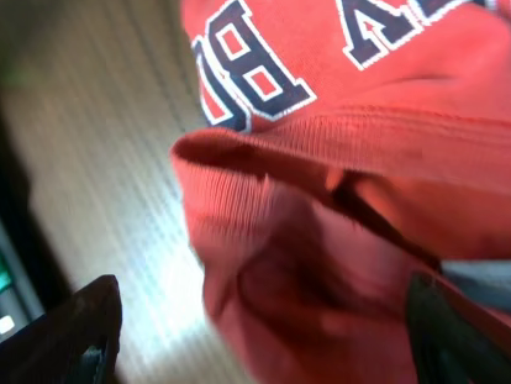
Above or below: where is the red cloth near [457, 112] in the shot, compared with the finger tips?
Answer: above
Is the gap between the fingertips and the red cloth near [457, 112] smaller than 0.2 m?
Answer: yes
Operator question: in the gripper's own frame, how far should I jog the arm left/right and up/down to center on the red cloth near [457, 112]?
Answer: 0.054 m right, then 0.037 m up
